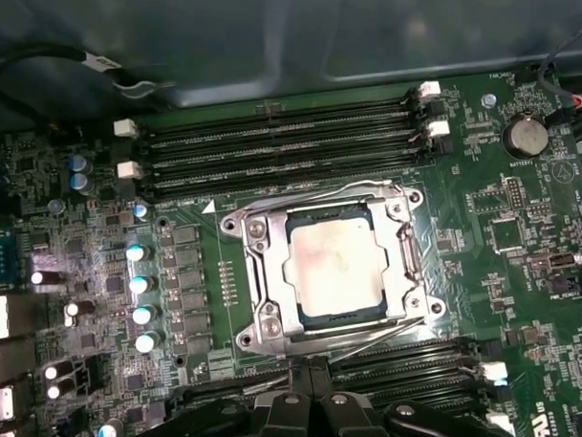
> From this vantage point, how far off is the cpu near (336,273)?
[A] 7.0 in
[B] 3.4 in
A
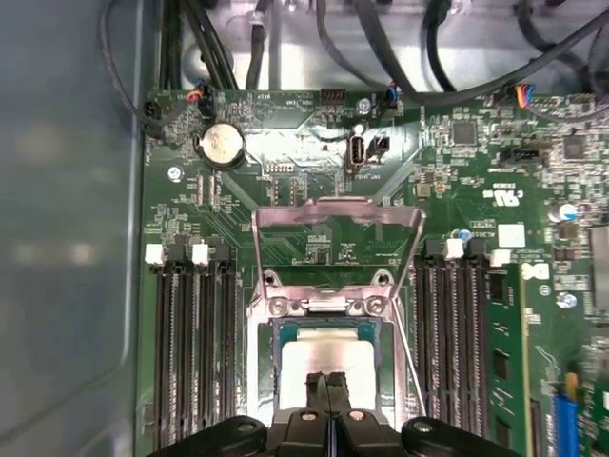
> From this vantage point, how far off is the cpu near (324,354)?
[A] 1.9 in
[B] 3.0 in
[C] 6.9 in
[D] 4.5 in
C
